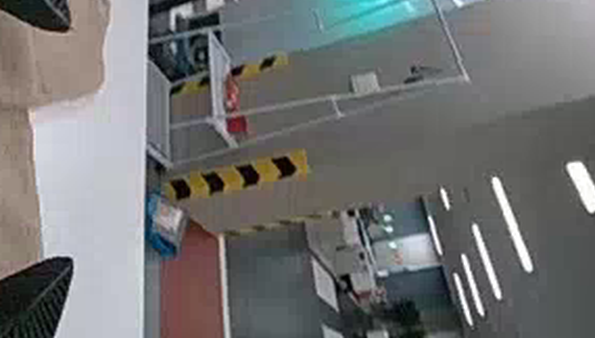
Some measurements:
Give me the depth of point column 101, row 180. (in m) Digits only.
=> 0.48
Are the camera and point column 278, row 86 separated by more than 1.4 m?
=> yes
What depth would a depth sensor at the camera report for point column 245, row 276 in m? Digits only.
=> 3.59
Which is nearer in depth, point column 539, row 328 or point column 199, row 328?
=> point column 199, row 328
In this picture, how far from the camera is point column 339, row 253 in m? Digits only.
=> 8.53
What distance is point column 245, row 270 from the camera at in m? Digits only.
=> 3.62
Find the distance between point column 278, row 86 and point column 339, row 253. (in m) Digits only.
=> 6.45
